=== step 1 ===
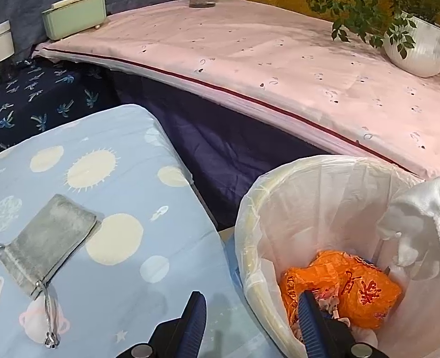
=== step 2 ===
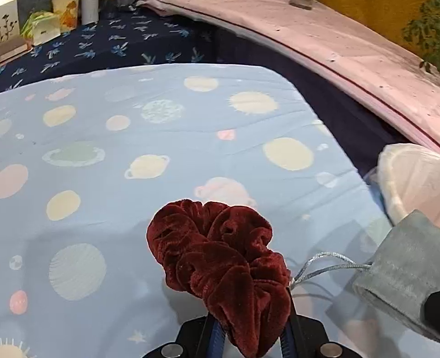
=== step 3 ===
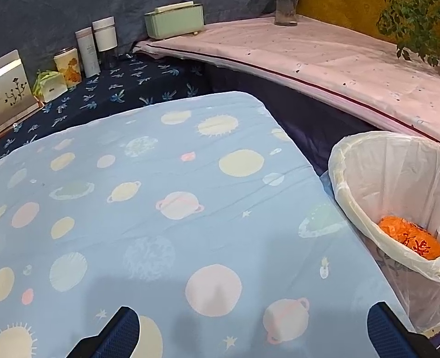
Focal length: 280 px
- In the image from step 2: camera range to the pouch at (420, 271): 0.13 meters
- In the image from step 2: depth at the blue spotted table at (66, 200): 0.23 meters
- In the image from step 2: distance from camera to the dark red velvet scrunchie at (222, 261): 0.10 meters
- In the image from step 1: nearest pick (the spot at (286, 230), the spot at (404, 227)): The spot at (404, 227)
